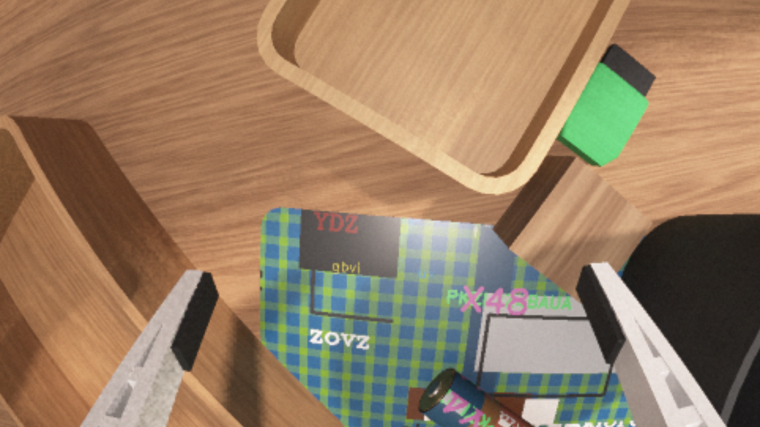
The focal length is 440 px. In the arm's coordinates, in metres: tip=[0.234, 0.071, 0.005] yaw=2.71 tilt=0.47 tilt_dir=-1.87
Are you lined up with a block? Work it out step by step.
Block: pixel (570, 222)
Going straight down, the gripper lands at: (409, 223)
Gap right in the image ≈ 0.048 m
Gap up in the image ≈ 0.006 m
Image right, in the arm's axes = (cos(yaw), sin(yaw)) = (cos(2.71), sin(2.71)) = (-0.908, 0.418)
Image up, in the arm's axes = (-sin(yaw), cos(yaw)) = (-0.418, -0.908)
Move = gap right × image right + gap up × image up = 0.048 × (-0.908, 0.418) + 0.006 × (-0.418, -0.908) = (-0.046, 0.015) m
Target = tip + move = (0.234, 0.071) + (-0.046, 0.015) = (0.188, 0.086) m
Length of the move = √((-0.046)² + 0.015²) = 0.048 m
Lined up (within 0.02 m)? 0.048 ≥ 0.02, so no
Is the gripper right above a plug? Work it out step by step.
Plug: pixel (607, 107)
Going straight down, the gripper lands at: (409, 223)
Gap right in the image ≈ 0.068 m
Gap up in the image ≈ 0.040 m
Image right, in the arm's axes = (cos(yaw), sin(yaw)) = (cos(2.71), sin(2.71)) = (-0.908, 0.418)
Image up, in the arm's axes = (-sin(yaw), cos(yaw)) = (-0.418, -0.908)
Move = gap right × image right + gap up × image up = 0.068 × (-0.908, 0.418) + 0.040 × (-0.418, -0.908) = (-0.078, -0.008) m
Target = tip + move = (0.234, 0.071) + (-0.078, -0.008) = (0.156, 0.063) m
Length of the move = √((-0.078)² + (-0.008)²) = 0.078 m
Lined up (within 0.02 m)? 0.078 ≥ 0.02, so no
